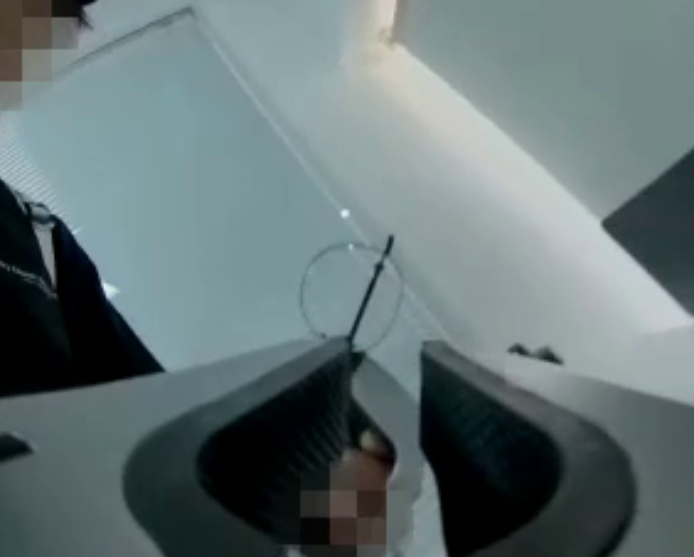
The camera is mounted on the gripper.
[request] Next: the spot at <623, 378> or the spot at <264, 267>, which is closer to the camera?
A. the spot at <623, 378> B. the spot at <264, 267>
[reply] A.
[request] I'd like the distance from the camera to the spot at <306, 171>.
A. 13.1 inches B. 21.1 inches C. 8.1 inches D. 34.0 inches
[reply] D.
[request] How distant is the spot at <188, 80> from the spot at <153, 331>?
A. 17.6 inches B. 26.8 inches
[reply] B.
